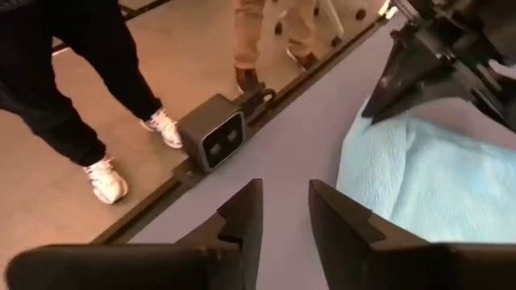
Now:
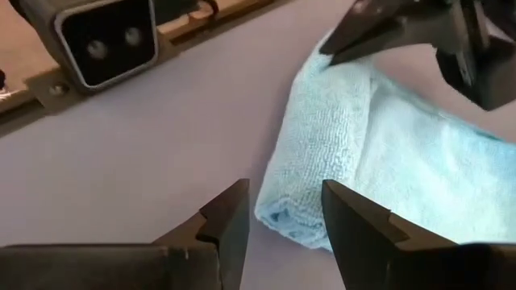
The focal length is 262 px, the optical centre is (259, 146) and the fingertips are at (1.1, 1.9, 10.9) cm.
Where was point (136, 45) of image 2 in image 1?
[234, 138]
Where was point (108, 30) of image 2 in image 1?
[221, 136]
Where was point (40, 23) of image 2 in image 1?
[190, 143]
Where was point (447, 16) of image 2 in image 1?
[452, 78]
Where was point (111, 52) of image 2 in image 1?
[222, 147]
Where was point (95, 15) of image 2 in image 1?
[216, 132]
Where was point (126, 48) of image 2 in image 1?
[229, 142]
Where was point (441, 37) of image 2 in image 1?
[454, 92]
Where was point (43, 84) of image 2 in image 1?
[182, 171]
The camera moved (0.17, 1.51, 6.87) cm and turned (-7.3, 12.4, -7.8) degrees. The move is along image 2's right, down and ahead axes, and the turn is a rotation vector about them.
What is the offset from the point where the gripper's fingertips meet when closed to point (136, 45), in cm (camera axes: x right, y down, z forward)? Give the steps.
Same point in image 1: (234, 138)
Lens distortion: small
With the camera's turn undone = (234, 138) rotated by (7.3, -12.4, 7.8) degrees = (178, 96)
Disparity in y = 96 − 45 = 51 px
Pixels from centre = 96 − 146 = -50 px
Depth = (focal length × move down − pixels from centre × move ahead) ÷ disparity = (262 × 1.51 − (-50) × 6.87) ÷ 51 = (395.62 − (-343.5)) ÷ 51 = 739.12 ÷ 51 = 14.5 cm
Right of the camera = (x − centre x) × depth ÷ focal length = (136 − 259) × 14.5 ÷ 262 = -6.8 cm
Down from the camera = (y − centre y) × depth ÷ focal length = (45 − 146) × 14.5 ÷ 262 = -5.6 cm
From the fingertips = (right, down, depth) − fingertips = (-6.8, -5.6, 14.5) − (1.1, 1.9, 10.9) = (-7.9, -7.5, 3.6) cm
If I closed now, would that point be between the fingertips? no
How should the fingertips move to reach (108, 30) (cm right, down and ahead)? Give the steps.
Same point in image 1: (221, 136)
Lens distortion: small
With the camera's turn undone = (221, 136) rotated by (7.3, -12.4, 7.8) degrees = (164, 91)
Disparity in y = 91 − 30 = 61 px
Pixels from centre = 91 − 146 = -55 px
Depth = (focal length × move down − pixels from centre × move ahead) ÷ disparity = (262 × 1.51 − (-55) × 6.87) ÷ 61 = (395.62 − (-377.85)) ÷ 61 = 773.47 ÷ 61 = 12.7 cm
Right of the camera = (x − centre x) × depth ÷ focal length = (108 − 259) × 12.7 ÷ 262 = -7.3 cm
Down from the camera = (y − centre y) × depth ÷ focal length = (30 − 146) × 12.7 ÷ 262 = -5.6 cm
From the fingertips = (right, down, depth) − fingertips = (-7.3, -5.6, 12.7) − (1.1, 1.9, 10.9) = (-8.4, -7.5, 1.8) cm
If I closed now, would that point be between the fingertips? no
